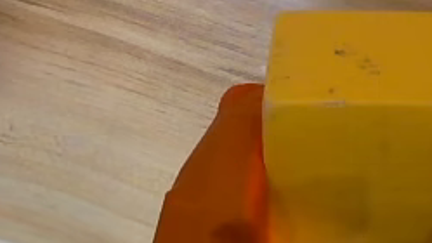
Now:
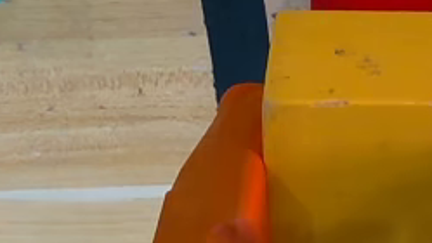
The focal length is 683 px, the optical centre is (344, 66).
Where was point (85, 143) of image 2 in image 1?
out of view
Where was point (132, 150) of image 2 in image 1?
out of view
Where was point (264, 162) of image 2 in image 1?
moved
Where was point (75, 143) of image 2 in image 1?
out of view
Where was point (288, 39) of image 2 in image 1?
moved
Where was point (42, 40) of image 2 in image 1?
out of view
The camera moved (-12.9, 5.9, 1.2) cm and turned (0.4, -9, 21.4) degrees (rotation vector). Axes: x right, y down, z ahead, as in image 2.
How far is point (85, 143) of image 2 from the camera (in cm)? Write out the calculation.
Same point in image 1: out of view, so can't triangulate
Estimated depth ~ 24.2 cm
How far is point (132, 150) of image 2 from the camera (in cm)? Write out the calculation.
Same point in image 1: out of view, so can't triangulate
Estimated depth ~ 24.3 cm
